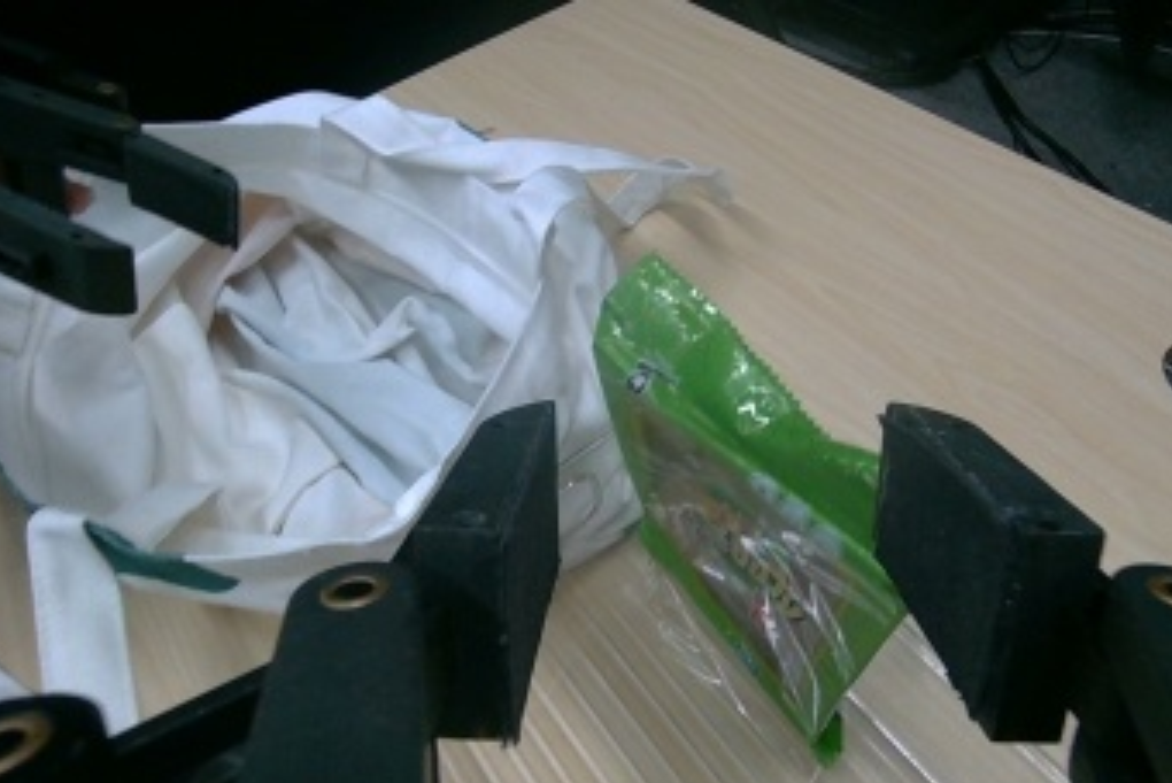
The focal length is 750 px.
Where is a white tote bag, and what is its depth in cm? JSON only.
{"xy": [222, 436], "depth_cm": 36.0}
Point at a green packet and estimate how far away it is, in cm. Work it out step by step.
Position in the image: (760, 491)
Edge pixels: (602, 311), (880, 646)
Size in the image = √((880 − 602)² + (646 − 311)²) = 435 px
True size ≈ 11.3 cm
Depth = focal length × true size ÷ size in the image = 750 × 11.3 ÷ 435 = 19.5 cm
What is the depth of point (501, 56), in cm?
58.2
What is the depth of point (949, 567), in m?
0.08
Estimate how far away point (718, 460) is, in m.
0.19
